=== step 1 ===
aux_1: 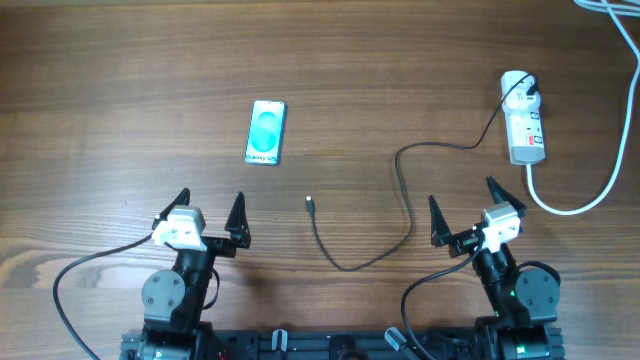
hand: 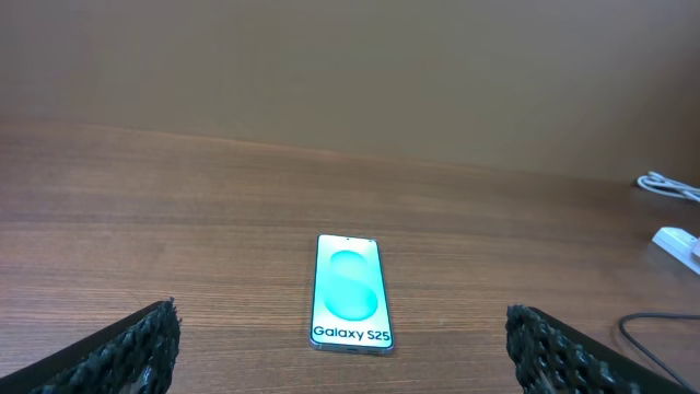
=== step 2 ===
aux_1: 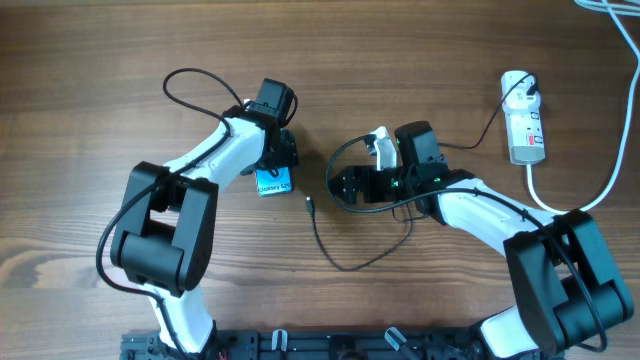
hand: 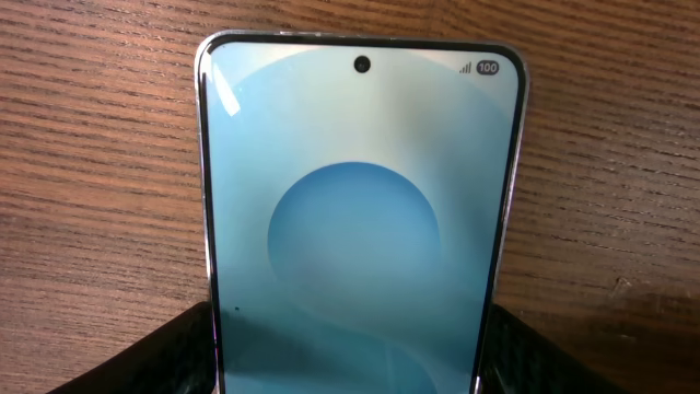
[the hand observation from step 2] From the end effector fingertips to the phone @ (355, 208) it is 34 millimetres.
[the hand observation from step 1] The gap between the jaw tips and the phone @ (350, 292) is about 250 millimetres.
